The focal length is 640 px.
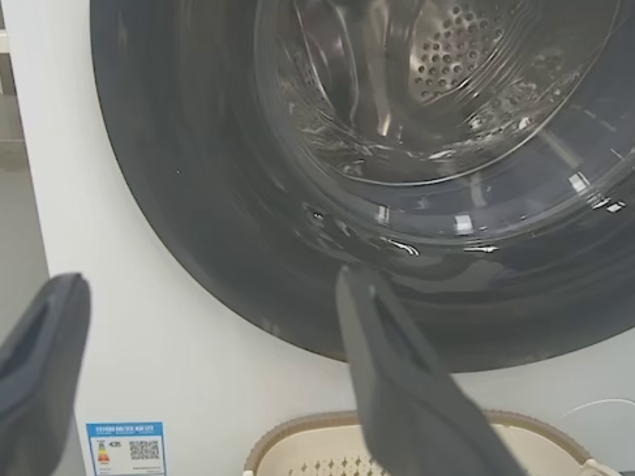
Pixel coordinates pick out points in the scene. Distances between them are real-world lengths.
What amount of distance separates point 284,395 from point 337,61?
27.4cm

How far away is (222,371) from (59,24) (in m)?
0.29

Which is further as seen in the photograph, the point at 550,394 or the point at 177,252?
the point at 550,394

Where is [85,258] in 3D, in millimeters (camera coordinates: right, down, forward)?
(-161, 16, 437)

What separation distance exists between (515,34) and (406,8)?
0.08 metres

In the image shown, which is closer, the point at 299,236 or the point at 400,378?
the point at 400,378

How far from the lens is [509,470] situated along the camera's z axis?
0.07 m

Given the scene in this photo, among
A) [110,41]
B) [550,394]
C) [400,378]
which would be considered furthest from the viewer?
[550,394]

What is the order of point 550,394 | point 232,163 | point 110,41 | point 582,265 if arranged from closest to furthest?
1. point 110,41
2. point 232,163
3. point 582,265
4. point 550,394

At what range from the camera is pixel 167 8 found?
33.5 cm

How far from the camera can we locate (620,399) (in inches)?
24.44

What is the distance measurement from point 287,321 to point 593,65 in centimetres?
28.0

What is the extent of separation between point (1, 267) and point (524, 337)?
2.286 feet

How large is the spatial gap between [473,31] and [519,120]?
0.259ft

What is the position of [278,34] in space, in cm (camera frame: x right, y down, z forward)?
(-2.4, -12.7, 39.7)

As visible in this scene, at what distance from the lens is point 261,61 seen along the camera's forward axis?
396 mm

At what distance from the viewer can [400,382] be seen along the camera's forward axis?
0.09 meters

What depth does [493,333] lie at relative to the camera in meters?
0.49

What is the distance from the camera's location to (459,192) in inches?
19.89

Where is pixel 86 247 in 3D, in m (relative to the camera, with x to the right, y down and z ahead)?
(-0.159, 0.008, 0.432)

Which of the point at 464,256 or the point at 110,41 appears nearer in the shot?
the point at 110,41

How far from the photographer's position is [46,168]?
0.40 meters

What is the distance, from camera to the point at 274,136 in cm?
42.1
